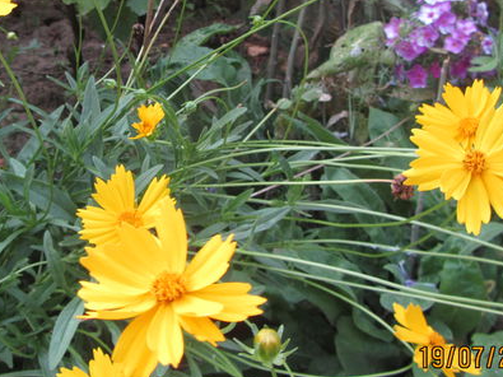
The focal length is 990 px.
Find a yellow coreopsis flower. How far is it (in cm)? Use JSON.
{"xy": [164, 287], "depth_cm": 29.9}
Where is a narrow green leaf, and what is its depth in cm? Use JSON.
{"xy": [64, 331], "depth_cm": 36.0}
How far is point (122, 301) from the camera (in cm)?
29.2
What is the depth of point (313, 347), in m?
0.479
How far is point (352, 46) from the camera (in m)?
0.545
